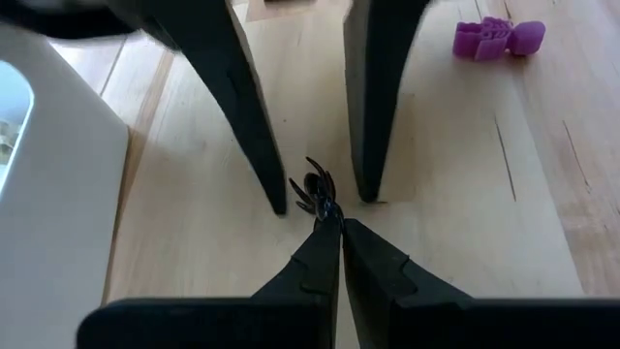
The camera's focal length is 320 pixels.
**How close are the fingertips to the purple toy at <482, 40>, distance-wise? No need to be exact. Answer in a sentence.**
The purple toy at <482, 40> lies roughly 4 inches from the fingertips.

